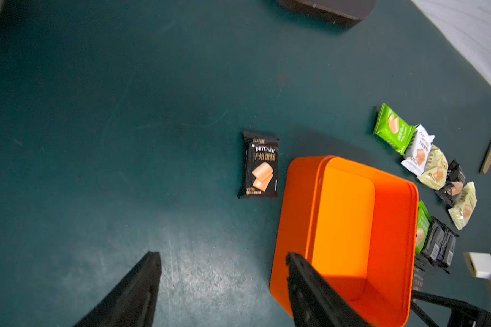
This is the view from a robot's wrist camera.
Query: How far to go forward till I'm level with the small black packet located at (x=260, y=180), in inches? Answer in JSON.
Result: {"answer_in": 5.0}
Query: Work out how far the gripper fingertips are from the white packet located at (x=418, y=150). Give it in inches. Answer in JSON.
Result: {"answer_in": 17.2}
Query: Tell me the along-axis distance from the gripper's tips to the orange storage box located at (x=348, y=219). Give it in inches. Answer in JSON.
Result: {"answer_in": 6.0}
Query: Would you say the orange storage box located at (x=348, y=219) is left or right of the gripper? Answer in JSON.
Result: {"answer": "right"}
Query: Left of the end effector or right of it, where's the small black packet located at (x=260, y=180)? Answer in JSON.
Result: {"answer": "right"}
